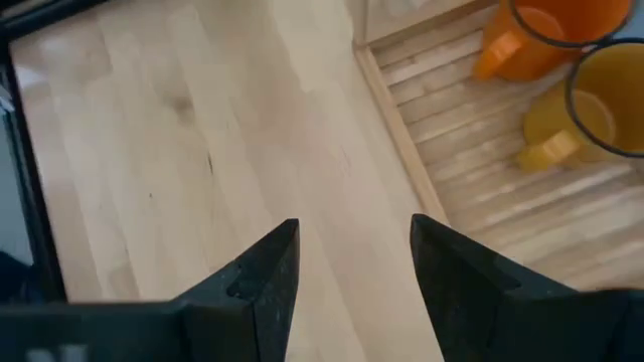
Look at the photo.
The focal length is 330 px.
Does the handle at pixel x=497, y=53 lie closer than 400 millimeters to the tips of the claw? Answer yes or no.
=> yes
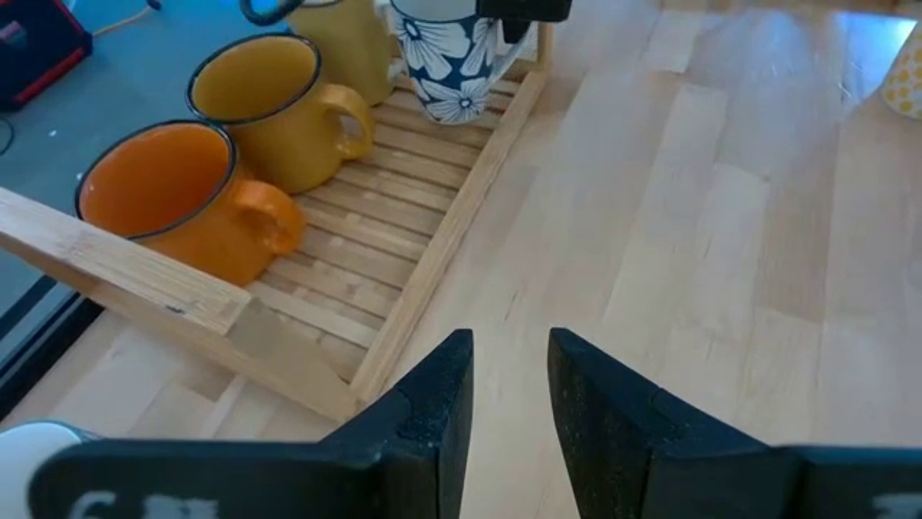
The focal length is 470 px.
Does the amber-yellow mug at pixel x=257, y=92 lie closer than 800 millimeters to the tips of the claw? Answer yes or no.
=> yes
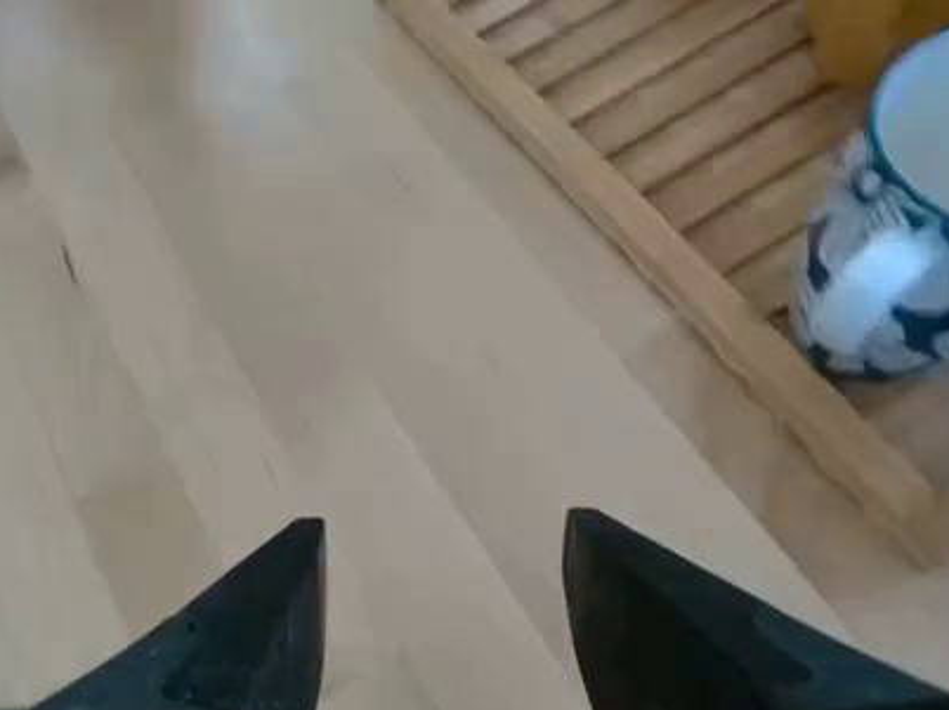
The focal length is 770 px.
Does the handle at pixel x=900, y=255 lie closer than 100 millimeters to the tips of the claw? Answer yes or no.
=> no
